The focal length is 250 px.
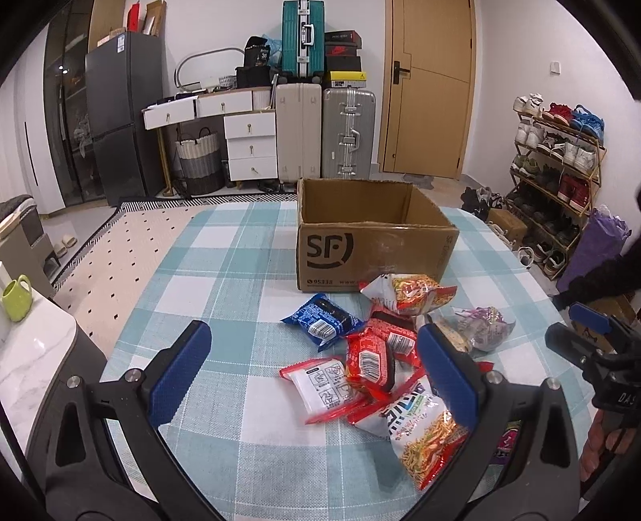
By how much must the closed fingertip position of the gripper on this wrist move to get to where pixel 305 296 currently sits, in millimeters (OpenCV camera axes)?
(-13, 31, 249)

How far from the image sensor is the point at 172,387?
6.8cm

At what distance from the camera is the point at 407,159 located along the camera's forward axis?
2.32 metres

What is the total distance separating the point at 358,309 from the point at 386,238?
0.11m

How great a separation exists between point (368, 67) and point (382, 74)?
15.7cm

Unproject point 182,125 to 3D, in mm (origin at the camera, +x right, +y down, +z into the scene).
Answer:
(-1173, -1156, 1769)

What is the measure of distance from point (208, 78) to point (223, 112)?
2.279ft

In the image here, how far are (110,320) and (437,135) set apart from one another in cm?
309.4

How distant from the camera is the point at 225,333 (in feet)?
1.03

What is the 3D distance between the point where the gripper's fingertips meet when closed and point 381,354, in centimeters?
16.1

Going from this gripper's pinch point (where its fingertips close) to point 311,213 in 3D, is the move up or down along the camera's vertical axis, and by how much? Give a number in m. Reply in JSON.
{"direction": "up", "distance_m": 0.119}

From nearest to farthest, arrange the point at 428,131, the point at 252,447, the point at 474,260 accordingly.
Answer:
the point at 252,447 → the point at 474,260 → the point at 428,131

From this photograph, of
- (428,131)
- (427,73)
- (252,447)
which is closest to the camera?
(252,447)

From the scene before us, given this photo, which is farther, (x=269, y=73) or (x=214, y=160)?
(x=214, y=160)

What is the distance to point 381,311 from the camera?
0.32 meters

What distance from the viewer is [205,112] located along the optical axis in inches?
61.37

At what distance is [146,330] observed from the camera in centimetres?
30.0

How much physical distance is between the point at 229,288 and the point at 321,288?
5.89 inches

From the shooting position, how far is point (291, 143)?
173.4 cm

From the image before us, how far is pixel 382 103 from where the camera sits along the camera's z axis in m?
1.98

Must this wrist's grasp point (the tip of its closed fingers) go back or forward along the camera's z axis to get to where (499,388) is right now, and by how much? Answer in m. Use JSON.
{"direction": "back", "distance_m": 0.076}

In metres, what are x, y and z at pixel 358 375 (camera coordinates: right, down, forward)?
(0.045, 0.123, 0.225)

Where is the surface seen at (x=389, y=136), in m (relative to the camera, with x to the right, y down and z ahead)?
(0.755, -1.176, 2.180)

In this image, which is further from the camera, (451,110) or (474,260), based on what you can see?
(451,110)

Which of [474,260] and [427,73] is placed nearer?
[474,260]

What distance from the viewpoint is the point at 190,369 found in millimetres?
83

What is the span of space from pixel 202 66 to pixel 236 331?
8.322 ft
